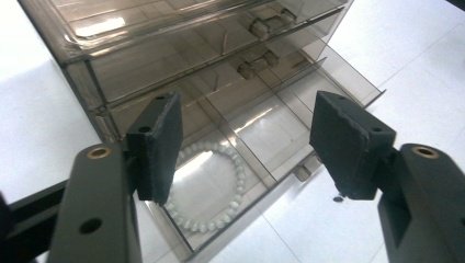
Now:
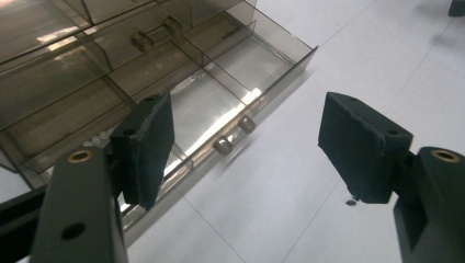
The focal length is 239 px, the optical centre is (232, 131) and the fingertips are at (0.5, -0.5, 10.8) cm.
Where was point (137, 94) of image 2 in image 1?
[228, 115]
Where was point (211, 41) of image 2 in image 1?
[287, 71]
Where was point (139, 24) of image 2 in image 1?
[247, 56]
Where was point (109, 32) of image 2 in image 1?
[226, 61]
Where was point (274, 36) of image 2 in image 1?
[338, 71]
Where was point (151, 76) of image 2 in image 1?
[240, 99]
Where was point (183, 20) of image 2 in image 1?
[278, 53]
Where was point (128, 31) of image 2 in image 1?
[239, 61]
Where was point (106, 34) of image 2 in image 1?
[224, 63]
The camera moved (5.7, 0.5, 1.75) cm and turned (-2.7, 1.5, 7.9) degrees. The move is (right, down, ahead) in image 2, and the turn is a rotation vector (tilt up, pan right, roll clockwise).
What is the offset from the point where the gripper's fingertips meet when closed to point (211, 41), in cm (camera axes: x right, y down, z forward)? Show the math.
Same point in image 1: (287, 71)
Lens distortion: small
Corrected for the turn = (287, 71) rotated by (2.7, -1.5, -7.9) degrees = (272, 53)
Shift in x = 272 - 211 = 61 px
Pixels from centre = 272 - 232 = 40 px
Depth = (focal length * move right - pixels from centre * move ahead) / shift = (239 * 5.7 - 40 * 1.75) / 61 = (1362.3 - 70) / 61 = 1292.3 / 61 = 21.2 cm
Right of the camera ~ -1.9 cm
Down from the camera ~ -8.1 cm
Offset = (right, down, depth) - fingertips = (-1.9, -8.1, 21.2) - (0.5, -0.5, 10.8) = (-2.4, -7.6, 10.4) cm
Between the fingers? no
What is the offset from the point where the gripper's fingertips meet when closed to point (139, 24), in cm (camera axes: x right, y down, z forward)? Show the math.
Same point in image 1: (247, 56)
Lens distortion: small
Corrected for the turn = (247, 56) rotated by (2.7, -1.5, -7.9) degrees = (230, 43)
Shift in x = 230 - 139 = 91 px
Pixels from centre = 230 - 232 = -2 px
Depth = (focal length * move right - pixels from centre * move ahead) / shift = (239 * 5.7 - (-2) * 1.75) / 91 = (1362.3 - (-3.5)) / 91 = 1365.8 / 91 = 15.0 cm
Right of the camera = (x - centre x) * depth / focal length = (139 - 232) * 15.0 / 239 = -5.8 cm
Down from the camera = (y - centre y) * depth / focal length = (24 - 131) * 15.0 / 239 = -6.7 cm
Offset = (right, down, depth) - fingertips = (-5.8, -6.7, 15.0) - (0.5, -0.5, 10.8) = (-6.3, -6.2, 4.2) cm
Between the fingers? no
